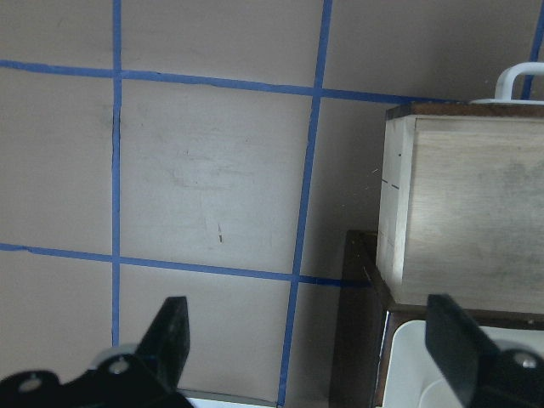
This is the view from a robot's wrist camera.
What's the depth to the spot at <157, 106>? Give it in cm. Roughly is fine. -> 49 cm
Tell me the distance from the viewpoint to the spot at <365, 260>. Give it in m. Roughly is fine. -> 0.45 m
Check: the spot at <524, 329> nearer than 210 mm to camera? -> no
